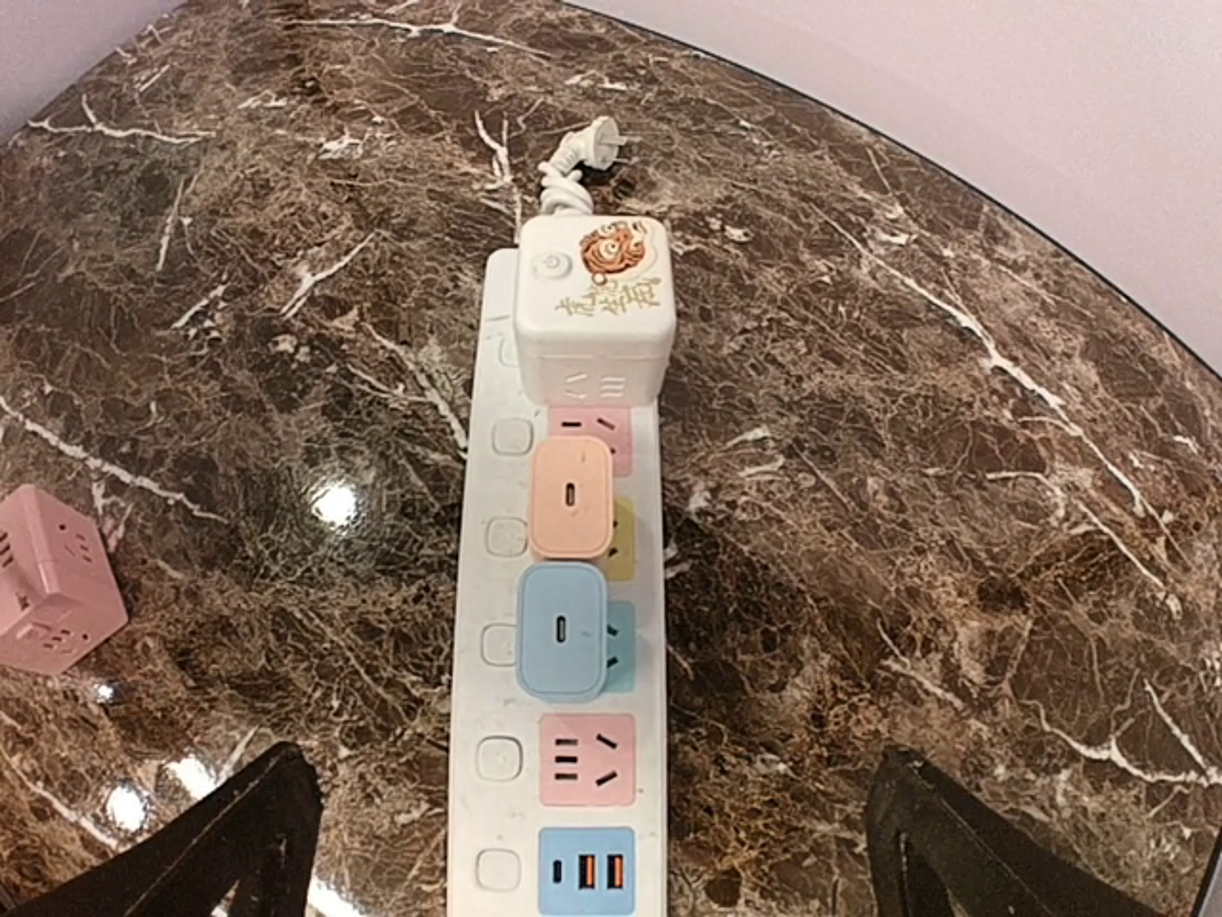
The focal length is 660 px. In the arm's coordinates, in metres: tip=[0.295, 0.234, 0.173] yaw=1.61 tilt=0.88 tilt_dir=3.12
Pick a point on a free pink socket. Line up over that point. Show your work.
Free pink socket: pixel (62, 602)
Where the gripper would land: (574, 765)
Gap right in the picture ≈ -0.215 m
Gap up in the picture ≈ 0.042 m
Picture right, in the arm's axes = (cos(yaw), sin(yaw)) = (cos(1.61), sin(1.61)) = (-0.039, 0.999)
Picture up, in the arm's axes = (-sin(yaw), cos(yaw)) = (-0.999, -0.039)
Move = gap right * picture right + gap up * picture up = -0.215 * (-0.039, 0.999) + 0.042 * (-0.999, -0.039) = (-0.034, -0.216) m
Goal = tip + move = (0.295, 0.234) + (-0.034, -0.216) = (0.261, 0.018) m
Length of the move = sqrt((-0.034)^2 + (-0.216)^2) = 0.219 m
Already lined up (within 0.02 m)? 0.219 >= 0.02, so no
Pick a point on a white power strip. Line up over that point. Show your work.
White power strip: pixel (527, 858)
Where the gripper would land: (574, 765)
Gap right in the picture ≈ -0.016 m
Gap up in the picture ≈ -0.034 m
Picture right, in the arm's axes = (cos(yaw), sin(yaw)) = (cos(1.61), sin(1.61)) = (-0.039, 0.999)
Picture up, in the arm's axes = (-sin(yaw), cos(yaw)) = (-0.999, -0.039)
Move = gap right * picture right + gap up * picture up = -0.016 * (-0.039, 0.999) + (-0.034) * (-0.999, -0.039) = (0.035, -0.015) m
Goal = tip + move = (0.295, 0.234) + (0.035, -0.015) = (0.330, 0.219) m
Length of the move = sqrt(0.035^2 + (-0.015)^2) = 0.038 m
Already lined up (within 0.02 m)? 0.038 >= 0.02, so no
